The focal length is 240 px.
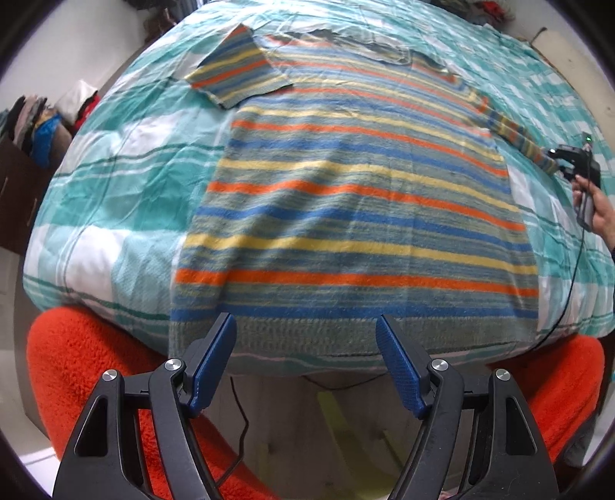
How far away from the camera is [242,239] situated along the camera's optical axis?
17.7cm

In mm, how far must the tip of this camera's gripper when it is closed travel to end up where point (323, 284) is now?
48

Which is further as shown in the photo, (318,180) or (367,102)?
(367,102)

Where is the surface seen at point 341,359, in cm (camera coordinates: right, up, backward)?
(2.8, -8.2, -17.4)

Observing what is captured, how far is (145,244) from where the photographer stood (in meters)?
0.175

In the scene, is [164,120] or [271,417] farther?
[271,417]

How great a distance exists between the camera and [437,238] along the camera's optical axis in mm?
191

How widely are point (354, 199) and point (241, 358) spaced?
0.164 m

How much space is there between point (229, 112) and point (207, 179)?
0.101 m

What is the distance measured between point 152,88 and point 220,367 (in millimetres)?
411

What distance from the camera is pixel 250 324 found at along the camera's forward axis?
0.168 m

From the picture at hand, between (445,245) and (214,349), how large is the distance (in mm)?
200

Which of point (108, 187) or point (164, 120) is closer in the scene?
point (108, 187)

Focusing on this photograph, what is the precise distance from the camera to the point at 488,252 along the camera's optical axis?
0.635 ft

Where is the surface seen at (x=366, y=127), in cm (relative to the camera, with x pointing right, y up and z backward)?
(6.5, 13.7, -22.2)

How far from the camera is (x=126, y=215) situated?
7.45 inches

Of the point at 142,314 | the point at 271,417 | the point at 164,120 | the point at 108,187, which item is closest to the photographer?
the point at 142,314

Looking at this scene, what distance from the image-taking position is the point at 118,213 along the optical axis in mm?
190

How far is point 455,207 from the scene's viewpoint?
0.200 metres

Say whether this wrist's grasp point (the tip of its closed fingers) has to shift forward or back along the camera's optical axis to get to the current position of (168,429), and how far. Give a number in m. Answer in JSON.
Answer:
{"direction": "back", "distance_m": 0.086}

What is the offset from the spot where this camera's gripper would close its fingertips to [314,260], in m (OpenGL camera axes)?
(0.008, 0.031, -0.049)

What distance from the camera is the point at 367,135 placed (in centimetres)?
21.8

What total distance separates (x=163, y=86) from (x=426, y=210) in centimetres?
40.3

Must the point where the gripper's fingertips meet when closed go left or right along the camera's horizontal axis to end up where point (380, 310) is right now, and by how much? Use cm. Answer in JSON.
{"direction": "right", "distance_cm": 5.8}

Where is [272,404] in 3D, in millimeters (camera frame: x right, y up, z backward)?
(-93, -422, -580)

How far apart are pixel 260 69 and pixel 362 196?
0.813ft

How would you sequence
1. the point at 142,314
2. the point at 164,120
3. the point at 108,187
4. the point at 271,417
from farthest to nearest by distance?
the point at 271,417 → the point at 164,120 → the point at 108,187 → the point at 142,314
